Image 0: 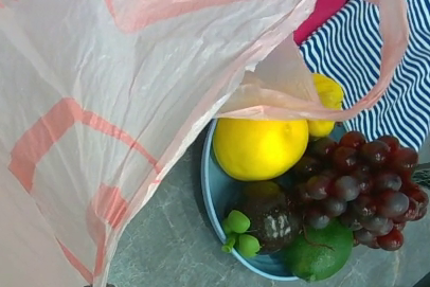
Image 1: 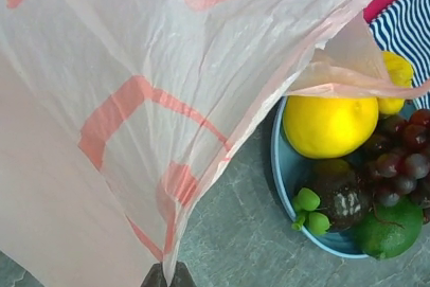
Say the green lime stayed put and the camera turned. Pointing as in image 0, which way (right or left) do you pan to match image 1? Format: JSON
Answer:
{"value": "left"}
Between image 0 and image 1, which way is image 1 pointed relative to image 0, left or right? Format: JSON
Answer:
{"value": "left"}
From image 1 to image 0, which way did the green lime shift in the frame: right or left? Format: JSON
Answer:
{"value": "left"}
